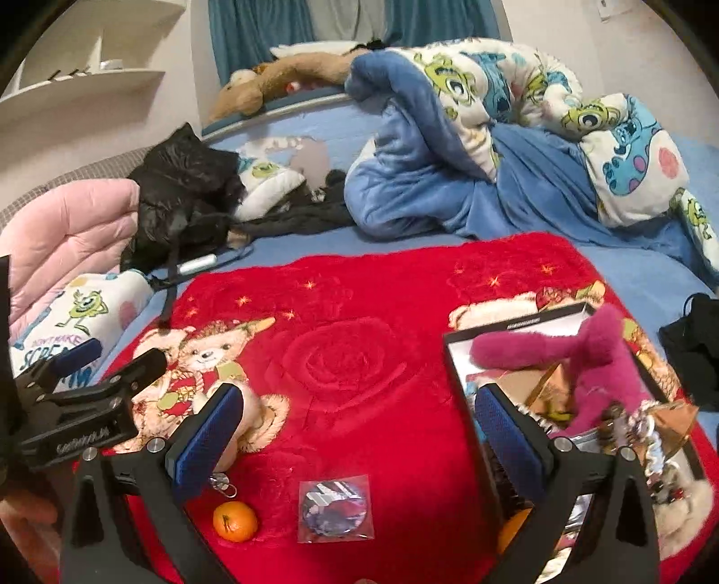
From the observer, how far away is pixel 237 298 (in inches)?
20.10

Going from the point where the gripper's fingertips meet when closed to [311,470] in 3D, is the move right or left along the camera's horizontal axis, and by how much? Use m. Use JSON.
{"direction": "left", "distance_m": 0.044}

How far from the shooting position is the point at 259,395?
30.5 centimetres

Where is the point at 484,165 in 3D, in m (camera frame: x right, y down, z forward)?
(0.312, -0.344, 0.572)

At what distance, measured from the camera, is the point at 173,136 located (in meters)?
0.865

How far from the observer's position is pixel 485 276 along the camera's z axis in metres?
0.437

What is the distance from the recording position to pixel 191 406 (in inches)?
11.42

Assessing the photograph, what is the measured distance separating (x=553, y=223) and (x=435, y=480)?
0.634 meters

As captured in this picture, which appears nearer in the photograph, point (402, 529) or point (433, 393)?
point (402, 529)

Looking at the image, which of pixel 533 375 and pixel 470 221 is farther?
pixel 470 221

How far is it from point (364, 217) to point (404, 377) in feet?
1.462

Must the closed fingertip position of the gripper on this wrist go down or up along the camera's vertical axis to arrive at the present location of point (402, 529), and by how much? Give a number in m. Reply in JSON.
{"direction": "down", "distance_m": 0.135}

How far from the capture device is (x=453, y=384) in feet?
0.871

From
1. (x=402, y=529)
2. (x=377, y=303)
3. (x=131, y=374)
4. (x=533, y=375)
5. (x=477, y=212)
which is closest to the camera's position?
(x=131, y=374)

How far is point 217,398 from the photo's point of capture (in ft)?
0.297

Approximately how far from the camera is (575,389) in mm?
168

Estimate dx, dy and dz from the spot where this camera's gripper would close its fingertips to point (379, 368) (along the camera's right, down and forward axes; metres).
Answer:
(0.024, 0.038, 0.190)

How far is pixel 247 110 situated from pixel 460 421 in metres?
1.244

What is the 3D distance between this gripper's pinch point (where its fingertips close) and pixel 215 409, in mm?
69

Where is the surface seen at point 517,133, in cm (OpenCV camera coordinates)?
(43.6, -47.2, 55.8)

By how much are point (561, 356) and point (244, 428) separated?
0.320 meters

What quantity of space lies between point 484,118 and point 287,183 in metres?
0.781

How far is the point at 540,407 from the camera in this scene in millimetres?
197

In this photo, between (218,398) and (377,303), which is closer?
(218,398)

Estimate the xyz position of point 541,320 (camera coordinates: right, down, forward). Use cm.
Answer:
(21.9, 1.9, 27.9)

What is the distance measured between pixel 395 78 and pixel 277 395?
679 millimetres

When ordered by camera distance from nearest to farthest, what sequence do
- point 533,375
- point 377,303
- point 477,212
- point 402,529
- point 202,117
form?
point 402,529
point 533,375
point 377,303
point 477,212
point 202,117
